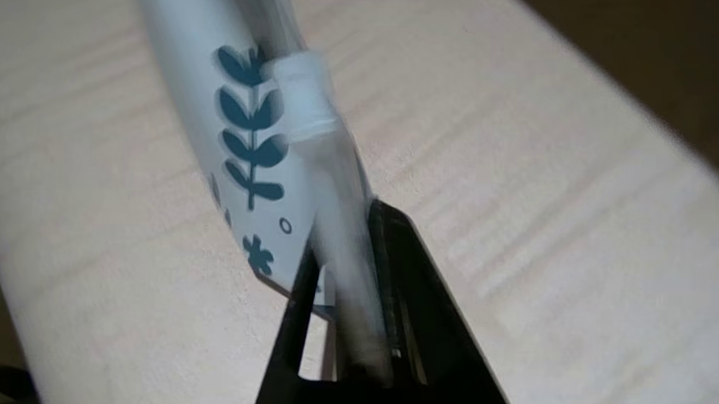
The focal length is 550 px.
**Question:** Estimate depth: pixel (559, 229). Use millimetres. Reply in plain English.
**Answer:** In this image, the depth of pixel (559, 229) is roughly 166 millimeters.

**Question:** I need to know: is pixel (241, 274) nearer the camera than pixel (695, 66) is?
**Answer:** Yes

**Question:** How far from the camera would you say pixel (365, 96) is, in millimetres? Reply in plain English.
**Answer:** The camera is separated from pixel (365, 96) by 191 millimeters.

**Question:** Could you estimate how far pixel (25, 224) is from the camera, in millimetres? Reply in plain English.
**Answer:** The depth at pixel (25, 224) is 176 millimeters.

